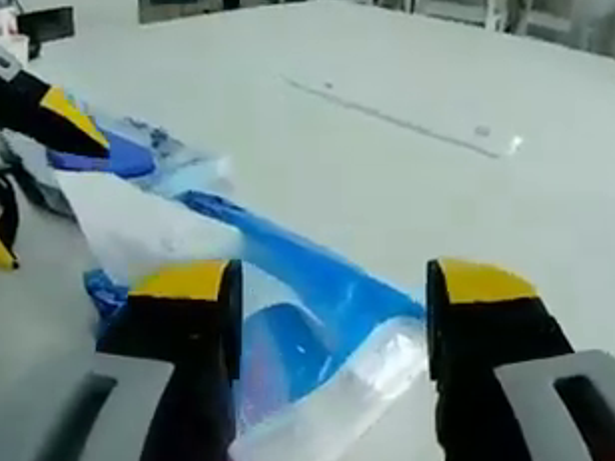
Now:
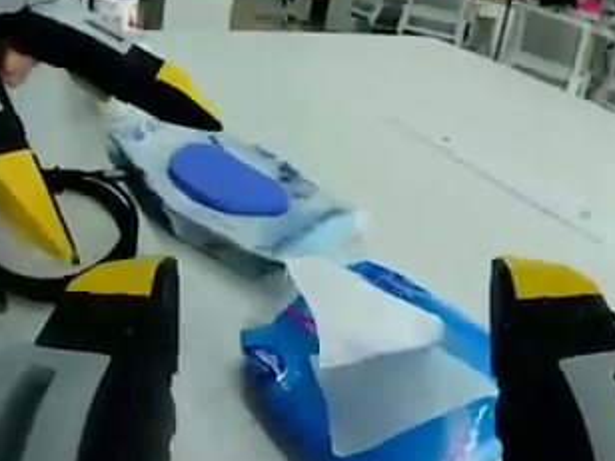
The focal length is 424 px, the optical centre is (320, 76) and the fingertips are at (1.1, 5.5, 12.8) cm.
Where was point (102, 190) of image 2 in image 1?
out of view
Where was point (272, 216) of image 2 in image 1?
[141, 176]
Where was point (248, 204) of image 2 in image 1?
[115, 169]
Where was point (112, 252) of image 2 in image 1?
[5, 233]
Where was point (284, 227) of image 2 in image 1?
[146, 183]
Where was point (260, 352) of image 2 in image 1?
[101, 293]
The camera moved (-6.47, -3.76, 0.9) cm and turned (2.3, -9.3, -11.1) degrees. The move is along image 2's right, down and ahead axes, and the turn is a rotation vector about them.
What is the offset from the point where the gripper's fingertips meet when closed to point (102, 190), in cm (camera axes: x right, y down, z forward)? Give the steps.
Match in image 1: out of view, so can't triangulate
Estimated depth: about 27.9 cm
Right of the camera: about -16.4 cm
Down from the camera: about 8.6 cm
Offset = (right, down, depth) - fingertips = (-16.4, 8.6, 27.9) - (1.1, 5.5, 12.8) = (-17.5, 3.1, 15.1) cm
Between the fingers? no
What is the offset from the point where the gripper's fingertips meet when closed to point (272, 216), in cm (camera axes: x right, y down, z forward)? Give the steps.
Match in image 1: (141, 176)
Lens distortion: too large to triangulate
Estimated depth: about 29.0 cm
Right of the camera: about -3.5 cm
Down from the camera: about 10.1 cm
Offset = (right, down, depth) - fingertips = (-3.5, 10.1, 29.0) - (1.1, 5.5, 12.8) = (-4.6, 4.6, 16.2) cm
Between the fingers? no
